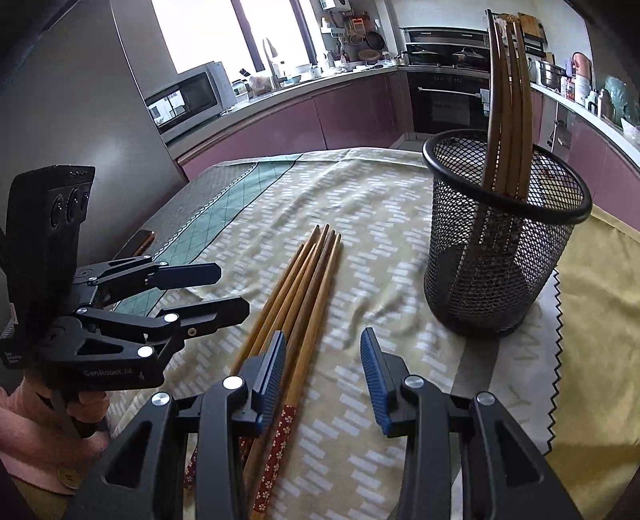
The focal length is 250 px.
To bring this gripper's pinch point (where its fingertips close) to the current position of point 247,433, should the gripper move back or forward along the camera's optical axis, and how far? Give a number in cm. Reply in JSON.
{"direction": "back", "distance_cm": 6.3}

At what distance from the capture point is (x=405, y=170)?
265 millimetres

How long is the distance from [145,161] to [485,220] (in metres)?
0.658

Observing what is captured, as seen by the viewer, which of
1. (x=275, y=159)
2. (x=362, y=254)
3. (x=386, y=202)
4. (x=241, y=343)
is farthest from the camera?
(x=275, y=159)

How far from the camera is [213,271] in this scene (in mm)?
184

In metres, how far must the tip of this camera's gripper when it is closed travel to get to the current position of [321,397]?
0.033

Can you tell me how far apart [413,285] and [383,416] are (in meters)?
0.110

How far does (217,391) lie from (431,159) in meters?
0.123

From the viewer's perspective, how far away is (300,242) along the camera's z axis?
226mm

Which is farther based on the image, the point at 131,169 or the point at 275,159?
the point at 131,169

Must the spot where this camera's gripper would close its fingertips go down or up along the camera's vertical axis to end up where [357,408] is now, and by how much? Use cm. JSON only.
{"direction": "down", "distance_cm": 3.6}

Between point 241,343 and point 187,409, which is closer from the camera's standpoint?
point 187,409

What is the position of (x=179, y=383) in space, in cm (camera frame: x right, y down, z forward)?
(-11.0, 8.2, 15.3)

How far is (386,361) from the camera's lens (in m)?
0.095

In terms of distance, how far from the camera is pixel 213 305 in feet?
0.421

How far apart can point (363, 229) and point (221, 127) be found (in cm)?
72.7

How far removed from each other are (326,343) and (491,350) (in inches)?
4.18

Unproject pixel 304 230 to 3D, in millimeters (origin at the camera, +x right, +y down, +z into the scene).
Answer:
(-17, -45, 235)

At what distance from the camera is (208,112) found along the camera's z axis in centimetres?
73.3

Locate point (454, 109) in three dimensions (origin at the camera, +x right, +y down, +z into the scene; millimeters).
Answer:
(1181, -1495, 1572)

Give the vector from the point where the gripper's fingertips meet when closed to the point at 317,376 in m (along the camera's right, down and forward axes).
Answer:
(-0.004, 0.023, 0.011)

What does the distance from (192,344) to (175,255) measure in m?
0.154

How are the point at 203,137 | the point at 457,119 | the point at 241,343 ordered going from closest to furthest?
the point at 241,343 → the point at 203,137 → the point at 457,119

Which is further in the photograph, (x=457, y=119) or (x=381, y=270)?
(x=457, y=119)

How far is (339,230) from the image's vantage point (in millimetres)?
222

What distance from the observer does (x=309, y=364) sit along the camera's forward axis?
0.479 ft

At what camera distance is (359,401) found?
0.124m
